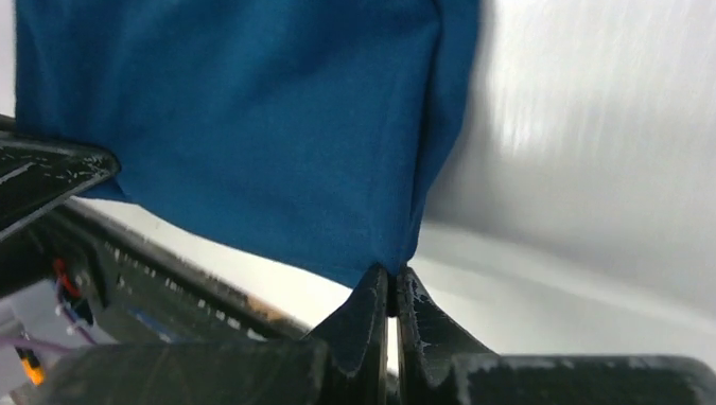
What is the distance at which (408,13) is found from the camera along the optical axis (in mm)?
143

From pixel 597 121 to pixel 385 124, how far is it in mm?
66

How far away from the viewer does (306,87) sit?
0.567ft

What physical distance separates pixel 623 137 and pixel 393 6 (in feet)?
0.262

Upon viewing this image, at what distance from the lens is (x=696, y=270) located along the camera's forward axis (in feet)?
0.406

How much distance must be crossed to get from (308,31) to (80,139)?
0.537ft

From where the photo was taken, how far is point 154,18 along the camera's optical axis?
0.205m

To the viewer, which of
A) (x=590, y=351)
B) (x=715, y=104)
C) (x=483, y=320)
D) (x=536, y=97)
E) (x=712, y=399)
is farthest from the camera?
(x=483, y=320)

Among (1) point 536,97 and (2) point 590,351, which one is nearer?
(1) point 536,97

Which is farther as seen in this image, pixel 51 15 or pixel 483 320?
pixel 51 15

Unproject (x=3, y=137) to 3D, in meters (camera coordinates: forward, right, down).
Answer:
(0.230, -0.166, -0.031)

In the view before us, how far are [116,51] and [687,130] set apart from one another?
0.239 metres

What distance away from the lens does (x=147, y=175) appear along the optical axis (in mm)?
248

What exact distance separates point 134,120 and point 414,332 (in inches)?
8.16

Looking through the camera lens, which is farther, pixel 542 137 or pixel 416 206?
pixel 416 206

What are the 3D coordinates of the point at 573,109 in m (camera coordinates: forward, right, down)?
(0.128, 0.063, -0.027)

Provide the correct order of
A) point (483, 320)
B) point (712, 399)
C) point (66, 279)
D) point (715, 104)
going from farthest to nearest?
point (66, 279), point (483, 320), point (715, 104), point (712, 399)

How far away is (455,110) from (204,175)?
12.7 cm

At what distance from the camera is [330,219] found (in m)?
0.182

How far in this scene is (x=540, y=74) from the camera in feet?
0.427

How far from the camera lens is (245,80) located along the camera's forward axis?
18.5 cm

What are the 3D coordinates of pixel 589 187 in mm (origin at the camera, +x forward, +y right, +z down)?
(134, 70, -5)

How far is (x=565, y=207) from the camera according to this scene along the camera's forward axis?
0.462 feet
